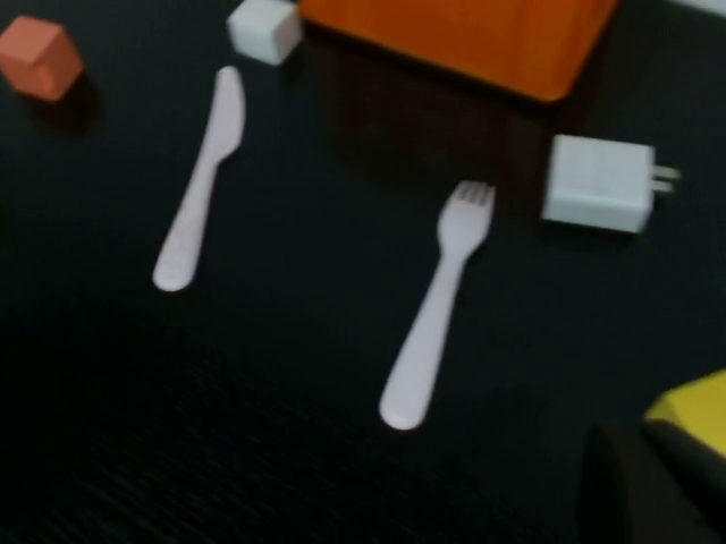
If this picture were projected onto a translucent screen, which side would the orange cube located at 41,65 be on for someone watching from behind it: right or left?
(1) right
(2) left

1

Does the right half of the photo contain less or more of the orange cube located at 41,65 than the left half?
(1) less
(2) more

1

